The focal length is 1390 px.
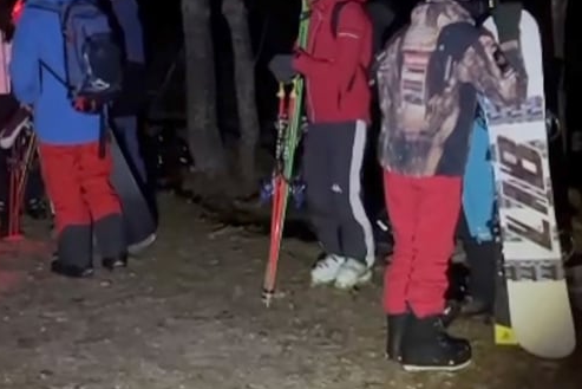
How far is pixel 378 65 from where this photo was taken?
282 inches

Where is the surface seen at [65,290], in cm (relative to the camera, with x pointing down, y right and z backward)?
(60, -142, -869)

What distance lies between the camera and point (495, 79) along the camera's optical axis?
675 centimetres

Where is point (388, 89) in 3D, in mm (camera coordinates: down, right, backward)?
(-528, 491, -7021)

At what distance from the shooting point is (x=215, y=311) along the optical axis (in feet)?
27.1

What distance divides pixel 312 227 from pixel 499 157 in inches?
141

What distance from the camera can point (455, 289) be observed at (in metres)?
8.35

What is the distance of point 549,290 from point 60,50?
334cm

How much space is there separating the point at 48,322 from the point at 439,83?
2.79 meters

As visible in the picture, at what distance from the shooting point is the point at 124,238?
9.21 m

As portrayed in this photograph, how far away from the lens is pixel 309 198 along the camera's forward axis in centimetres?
874

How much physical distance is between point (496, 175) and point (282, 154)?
164 centimetres

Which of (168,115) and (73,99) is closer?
(73,99)

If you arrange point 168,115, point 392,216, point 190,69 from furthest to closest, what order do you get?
point 168,115
point 190,69
point 392,216

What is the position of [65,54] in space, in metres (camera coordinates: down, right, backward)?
(-0.86, -1.39, -8.52)

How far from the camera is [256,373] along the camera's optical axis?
7.25 metres

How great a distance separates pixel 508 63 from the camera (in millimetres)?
6866

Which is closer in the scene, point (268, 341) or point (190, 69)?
point (268, 341)

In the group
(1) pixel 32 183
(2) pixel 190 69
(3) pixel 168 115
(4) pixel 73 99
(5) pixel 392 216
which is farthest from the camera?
(3) pixel 168 115

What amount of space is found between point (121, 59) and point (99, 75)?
328 millimetres

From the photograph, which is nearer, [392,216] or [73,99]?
[392,216]

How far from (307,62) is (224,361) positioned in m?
1.92

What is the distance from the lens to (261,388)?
23.1ft
